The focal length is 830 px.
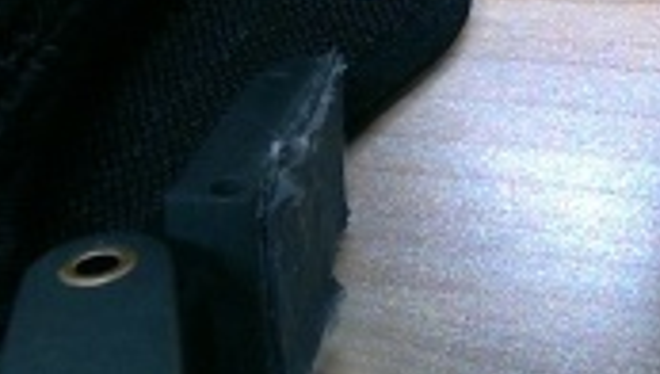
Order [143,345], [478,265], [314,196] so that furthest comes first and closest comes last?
[478,265], [314,196], [143,345]

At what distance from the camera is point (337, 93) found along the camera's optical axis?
0.090 meters

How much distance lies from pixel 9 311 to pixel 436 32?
6.4 centimetres

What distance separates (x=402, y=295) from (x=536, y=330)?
0.057 ft

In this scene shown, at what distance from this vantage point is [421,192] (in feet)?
0.368

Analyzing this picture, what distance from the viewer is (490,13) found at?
0.396 feet

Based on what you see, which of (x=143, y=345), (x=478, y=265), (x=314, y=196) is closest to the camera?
(x=143, y=345)

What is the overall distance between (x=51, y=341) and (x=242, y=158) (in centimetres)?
2.1

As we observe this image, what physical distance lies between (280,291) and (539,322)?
44 millimetres

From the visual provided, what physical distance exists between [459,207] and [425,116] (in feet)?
0.047

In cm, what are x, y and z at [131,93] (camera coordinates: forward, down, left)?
(11.3, -1.2, 2.5)

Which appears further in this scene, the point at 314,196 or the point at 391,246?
the point at 391,246

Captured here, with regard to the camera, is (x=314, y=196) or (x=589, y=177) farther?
(x=589, y=177)

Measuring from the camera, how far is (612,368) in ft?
0.329

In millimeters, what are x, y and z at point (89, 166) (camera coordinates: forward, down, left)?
(106, -3, 28)

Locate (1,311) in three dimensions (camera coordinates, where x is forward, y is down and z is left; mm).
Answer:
(87, 11, 30)

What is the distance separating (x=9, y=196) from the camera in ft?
0.299

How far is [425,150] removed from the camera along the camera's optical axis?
11.4 centimetres

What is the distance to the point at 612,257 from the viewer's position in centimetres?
10.5

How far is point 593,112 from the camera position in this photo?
11.2cm

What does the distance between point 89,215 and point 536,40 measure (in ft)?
0.212

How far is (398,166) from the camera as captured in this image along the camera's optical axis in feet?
0.375
